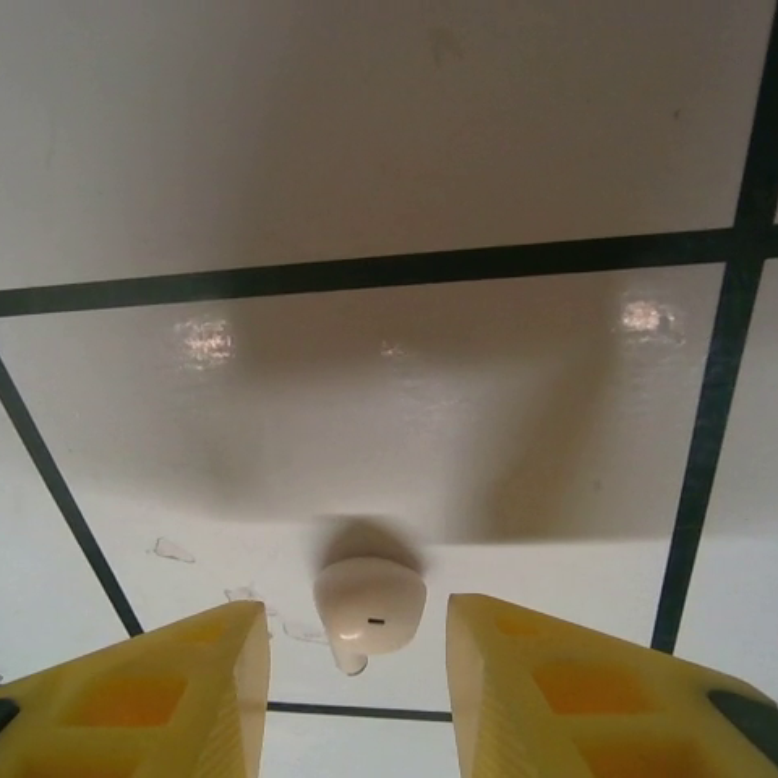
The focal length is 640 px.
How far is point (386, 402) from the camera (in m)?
0.088
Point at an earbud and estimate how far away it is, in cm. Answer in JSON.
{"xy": [368, 598], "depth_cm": 9.8}
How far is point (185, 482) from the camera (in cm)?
10.3
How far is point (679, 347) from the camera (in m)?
0.077
